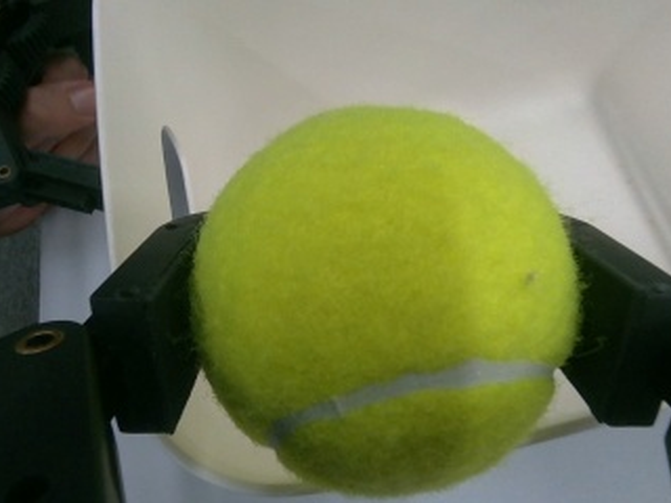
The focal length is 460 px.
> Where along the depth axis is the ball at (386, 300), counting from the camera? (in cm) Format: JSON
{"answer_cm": 6.3}
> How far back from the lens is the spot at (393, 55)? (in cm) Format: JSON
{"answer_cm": 27.1}
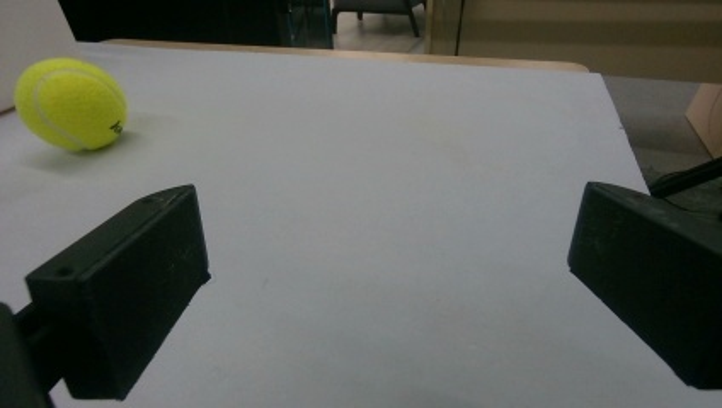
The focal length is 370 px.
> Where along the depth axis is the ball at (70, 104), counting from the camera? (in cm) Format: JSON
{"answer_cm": 25.0}
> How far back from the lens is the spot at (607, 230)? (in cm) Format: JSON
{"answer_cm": 8.0}
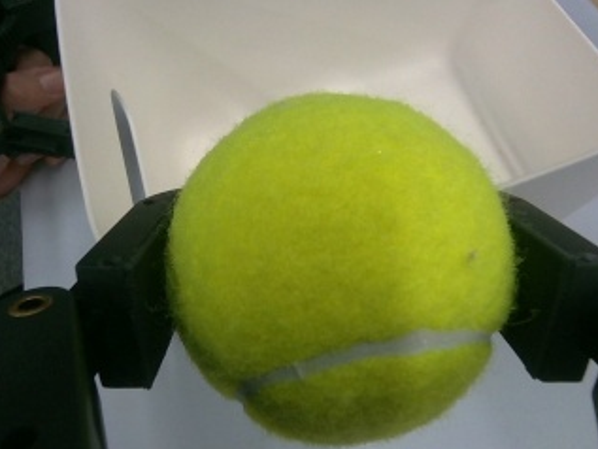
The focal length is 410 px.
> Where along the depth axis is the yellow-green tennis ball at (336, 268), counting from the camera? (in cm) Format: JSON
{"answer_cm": 6.3}
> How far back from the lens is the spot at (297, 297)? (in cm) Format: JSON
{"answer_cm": 6.4}
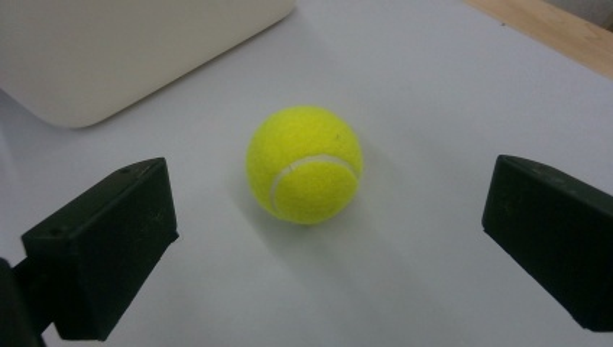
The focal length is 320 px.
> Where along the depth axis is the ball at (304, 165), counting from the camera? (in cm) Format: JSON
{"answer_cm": 15.3}
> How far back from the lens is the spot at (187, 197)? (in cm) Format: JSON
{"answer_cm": 21.2}
